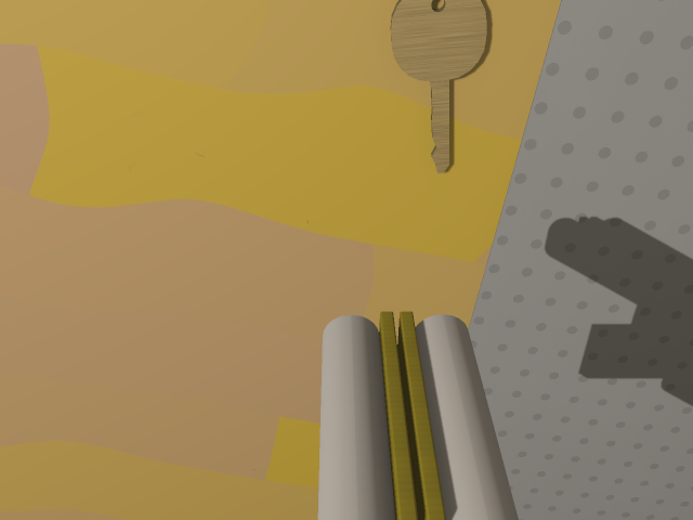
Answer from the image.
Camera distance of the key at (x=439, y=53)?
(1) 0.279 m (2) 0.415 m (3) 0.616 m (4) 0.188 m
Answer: 4
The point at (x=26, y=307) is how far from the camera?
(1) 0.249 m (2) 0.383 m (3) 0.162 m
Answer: 1
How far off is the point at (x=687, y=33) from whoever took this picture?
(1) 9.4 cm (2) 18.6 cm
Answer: 2
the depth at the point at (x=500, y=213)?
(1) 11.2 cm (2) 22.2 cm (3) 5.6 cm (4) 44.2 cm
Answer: 2
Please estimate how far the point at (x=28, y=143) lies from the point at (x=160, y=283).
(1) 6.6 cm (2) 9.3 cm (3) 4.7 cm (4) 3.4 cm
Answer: 1
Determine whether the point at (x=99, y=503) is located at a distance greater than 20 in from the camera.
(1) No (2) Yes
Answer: 1
